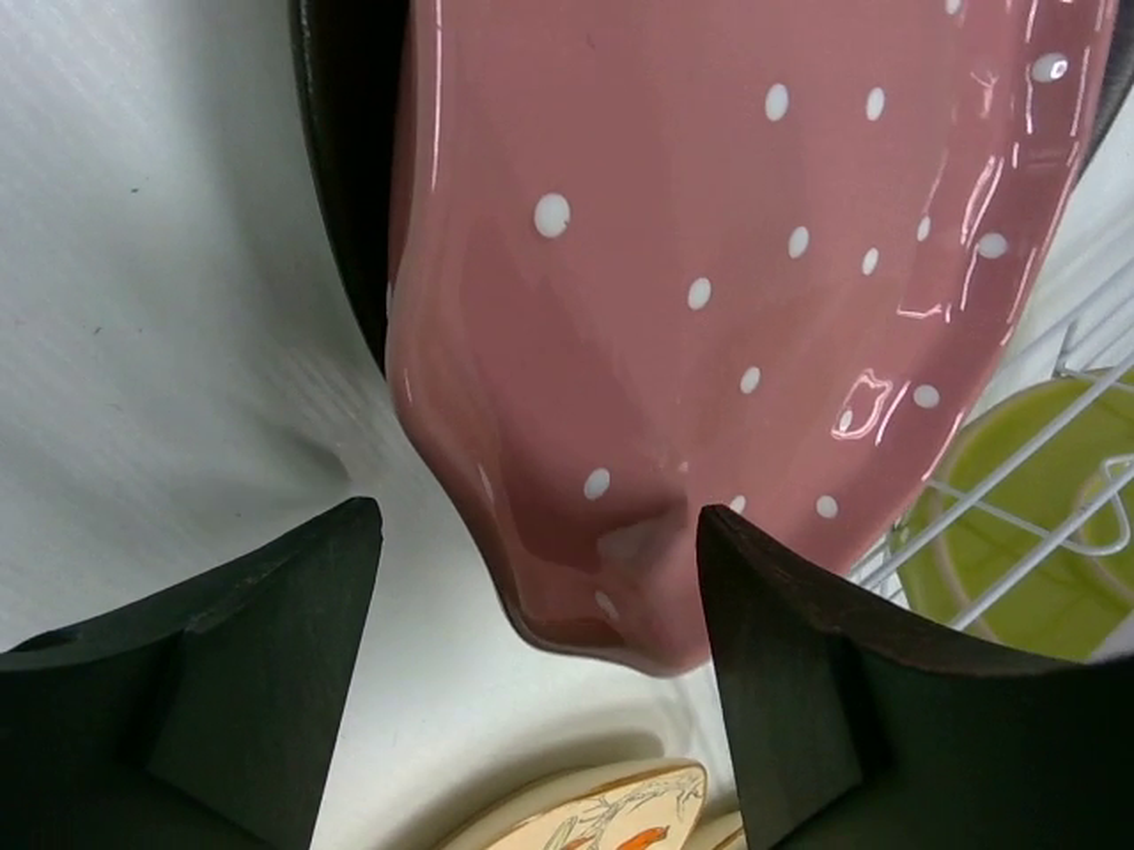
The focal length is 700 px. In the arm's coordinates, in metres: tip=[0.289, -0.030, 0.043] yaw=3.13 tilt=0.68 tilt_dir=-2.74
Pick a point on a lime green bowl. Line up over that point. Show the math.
Lime green bowl: pixel (1072, 601)
Going straight down, the gripper lands at: (534, 514)
Gap right in the image ≈ 0.174 m
Gap up in the image ≈ -0.082 m
Image right, in the arm's axes = (cos(yaw), sin(yaw)) = (cos(3.13), sin(3.13)) = (-1.000, 0.012)
Image up, in the arm's axes = (-sin(yaw), cos(yaw)) = (-0.012, -1.000)
Move = gap right × image right + gap up × image up = 0.174 × (-1.000, 0.012) + (-0.082) × (-0.012, -1.000) = (-0.173, 0.084) m
Target = tip + move = (0.289, -0.030) + (-0.173, 0.084) = (0.116, 0.054) m
Distance to move = √((-0.173)² + 0.084²) = 0.192 m
Lined up before moving (within 0.02 m)? 0.192 ≥ 0.02, so no
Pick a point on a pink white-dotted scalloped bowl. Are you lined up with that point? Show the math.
Pink white-dotted scalloped bowl: pixel (718, 243)
Going straight down, the gripper lands at: (534, 514)
Gap right in the image ≈ 0.034 m
Gap up in the image ≈ 0.055 m
Image right, in the arm's axes = (cos(yaw), sin(yaw)) = (cos(3.13), sin(3.13)) = (-1.000, 0.012)
Image up, in the arm's axes = (-sin(yaw), cos(yaw)) = (-0.012, -1.000)
Move = gap right × image right + gap up × image up = 0.034 × (-1.000, 0.012) + 0.055 × (-0.012, -1.000) = (-0.035, -0.055) m
Target = tip + move = (0.289, -0.030) + (-0.035, -0.055) = (0.254, -0.085) m
Distance to move = √((-0.035)² + (-0.055)²) = 0.065 m
Lined up (within 0.02 m)? 0.065 ≥ 0.02, so no
